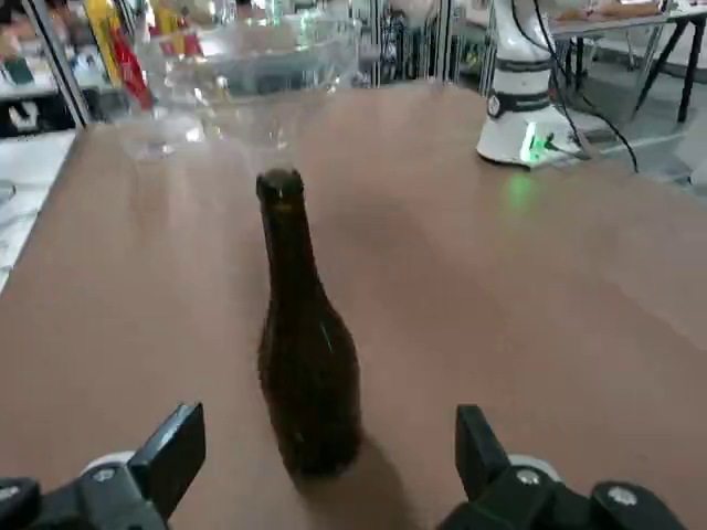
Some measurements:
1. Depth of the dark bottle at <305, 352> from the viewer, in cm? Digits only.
33.9
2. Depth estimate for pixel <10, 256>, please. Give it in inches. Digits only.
28.0
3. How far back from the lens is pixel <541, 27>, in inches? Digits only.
30.9
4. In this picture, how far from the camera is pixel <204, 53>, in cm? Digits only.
22.1
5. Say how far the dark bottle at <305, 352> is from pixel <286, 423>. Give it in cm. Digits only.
8.2
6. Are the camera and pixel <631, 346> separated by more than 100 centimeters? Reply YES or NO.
NO
